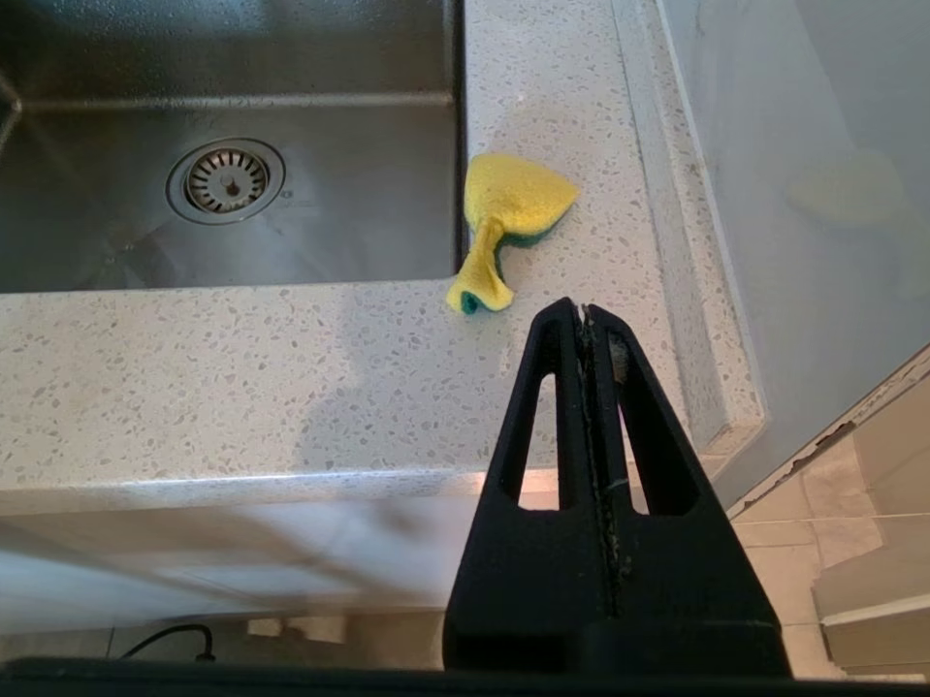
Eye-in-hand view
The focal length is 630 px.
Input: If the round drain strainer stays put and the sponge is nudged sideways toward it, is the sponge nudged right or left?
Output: left
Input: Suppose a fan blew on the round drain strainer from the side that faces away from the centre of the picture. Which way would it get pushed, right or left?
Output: right
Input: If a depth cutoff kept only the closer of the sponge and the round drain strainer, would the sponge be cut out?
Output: no
